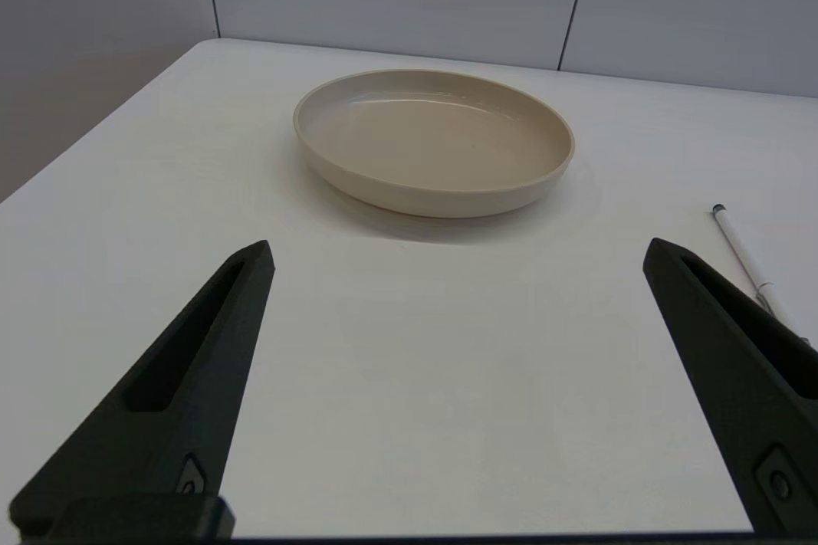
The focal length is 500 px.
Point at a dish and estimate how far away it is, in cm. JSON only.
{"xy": [435, 139], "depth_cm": 41.2}
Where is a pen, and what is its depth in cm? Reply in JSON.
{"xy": [744, 257], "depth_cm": 33.1}
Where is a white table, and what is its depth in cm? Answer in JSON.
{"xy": [83, 223], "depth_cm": 30.3}
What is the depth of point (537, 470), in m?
0.206
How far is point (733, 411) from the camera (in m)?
0.087
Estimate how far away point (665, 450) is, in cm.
21.8
